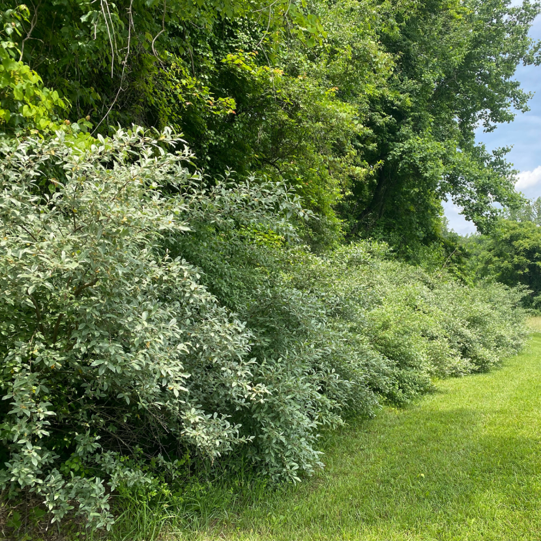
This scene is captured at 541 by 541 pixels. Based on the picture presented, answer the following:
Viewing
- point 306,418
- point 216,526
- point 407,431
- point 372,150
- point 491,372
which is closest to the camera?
point 216,526

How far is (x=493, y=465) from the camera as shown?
14.3 ft

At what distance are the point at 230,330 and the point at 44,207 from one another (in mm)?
1581

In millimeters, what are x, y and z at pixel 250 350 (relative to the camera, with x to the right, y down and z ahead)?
(-187, 750, 3887)

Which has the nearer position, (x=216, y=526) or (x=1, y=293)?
(x=1, y=293)

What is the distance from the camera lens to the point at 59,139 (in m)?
2.93

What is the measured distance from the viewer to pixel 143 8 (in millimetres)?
4910

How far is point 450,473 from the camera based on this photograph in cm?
418

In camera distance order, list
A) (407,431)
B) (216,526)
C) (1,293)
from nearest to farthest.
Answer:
(1,293)
(216,526)
(407,431)

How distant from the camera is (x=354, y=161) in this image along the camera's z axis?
1509 cm

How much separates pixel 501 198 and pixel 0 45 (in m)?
20.5

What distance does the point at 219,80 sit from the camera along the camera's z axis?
8.56 metres

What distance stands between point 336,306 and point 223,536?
3702 millimetres

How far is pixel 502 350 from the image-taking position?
12367 millimetres

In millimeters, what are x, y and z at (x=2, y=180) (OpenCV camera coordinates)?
(-1771, -592, 2730)

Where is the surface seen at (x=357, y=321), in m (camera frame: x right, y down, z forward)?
(1.39, 0.81, 6.60)

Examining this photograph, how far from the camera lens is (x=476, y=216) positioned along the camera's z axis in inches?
752

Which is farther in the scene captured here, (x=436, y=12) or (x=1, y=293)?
(x=436, y=12)

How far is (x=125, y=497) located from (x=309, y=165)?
8.29 m

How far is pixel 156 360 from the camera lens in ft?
8.79

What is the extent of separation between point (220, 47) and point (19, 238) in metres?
7.47

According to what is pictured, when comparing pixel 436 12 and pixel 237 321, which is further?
pixel 436 12

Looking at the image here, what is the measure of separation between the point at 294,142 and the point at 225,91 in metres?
1.98
